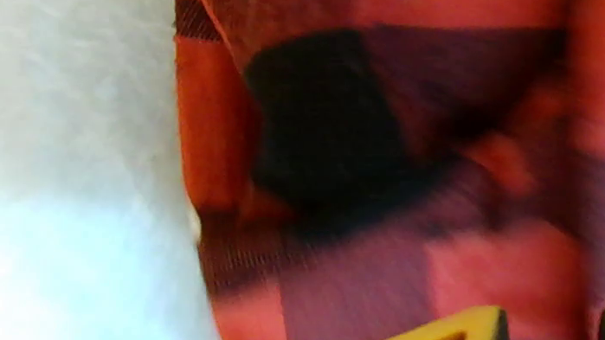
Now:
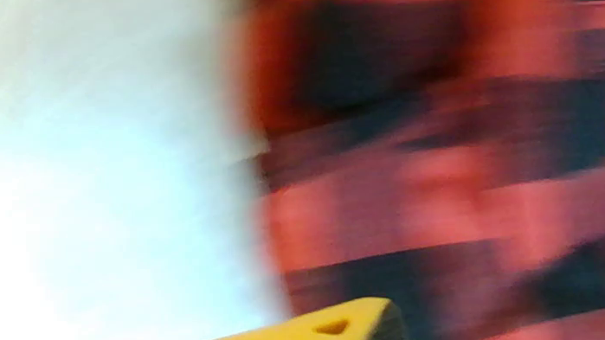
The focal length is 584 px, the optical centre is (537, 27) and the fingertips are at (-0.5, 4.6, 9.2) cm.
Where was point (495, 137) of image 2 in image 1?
[573, 226]
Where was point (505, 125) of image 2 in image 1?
[589, 209]
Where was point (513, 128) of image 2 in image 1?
[601, 212]
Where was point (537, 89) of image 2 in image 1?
out of view
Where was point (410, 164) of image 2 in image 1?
[441, 265]
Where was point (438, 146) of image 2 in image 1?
[482, 240]
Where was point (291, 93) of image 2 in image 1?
[257, 162]
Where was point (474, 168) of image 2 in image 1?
[536, 267]
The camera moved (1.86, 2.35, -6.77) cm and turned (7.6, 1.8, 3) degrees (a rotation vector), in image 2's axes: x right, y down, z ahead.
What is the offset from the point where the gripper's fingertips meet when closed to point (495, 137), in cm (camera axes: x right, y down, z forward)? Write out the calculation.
Match in image 1: (573, 226)
Lens distortion: small
Corrected for the turn = (573, 226) rotated by (-7.6, -1.8, -3) degrees = (569, 315)
Shift in y = 315 − 137 = 178 px
Pixels from centre = 315 − 27 = 288 px
Depth = (focal length × move down − pixels from centre × move ahead) ÷ shift = (584 × 2.35 − 288 × (-6.77)) ÷ 178 = (1372.4 − (-1949.76)) ÷ 178 = 3322.16 ÷ 178 = 18.7 cm
Right of the camera = (x − centre x) × depth ÷ focal length = (495 − 537) × 18.7 ÷ 584 = -1.3 cm
Down from the camera = (y − centre y) × depth ÷ focal length = (137 − 27) × 18.7 ÷ 584 = 3.5 cm
Offset = (right, down, depth) − fingertips = (-1.3, 3.5, 18.7) − (-0.5, 4.6, 9.2) = (-0.8, -1.1, 9.5) cm
Would closing now pinch that exact spot? no
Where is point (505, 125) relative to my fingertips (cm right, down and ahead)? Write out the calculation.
Match in image 1: (589, 209)
Lens distortion: small
Corrected for the turn = (589, 209) rotated by (-7.6, -1.8, -3) degrees = (585, 295)
Shift in y = 295 − 125 = 170 px
Pixels from centre = 295 − 27 = 268 px
Depth = (focal length × move down − pixels from centre × move ahead) ÷ shift = (584 × 2.35 − 268 × (-6.77)) ÷ 170 = (1372.4 − (-1814.36)) ÷ 170 = 3186.76 ÷ 170 = 18.7 cm
Right of the camera = (x − centre x) × depth ÷ focal length = (505 − 537) × 18.7 ÷ 584 = -1.0 cm
Down from the camera = (y − centre y) × depth ÷ focal length = (125 − 27) × 18.7 ÷ 584 = 3.1 cm
Offset = (right, down, depth) − fingertips = (-1.0, 3.1, 18.7) − (-0.5, 4.6, 9.2) = (-0.5, -1.5, 9.5) cm
Would closing now pinch that exact spot? no
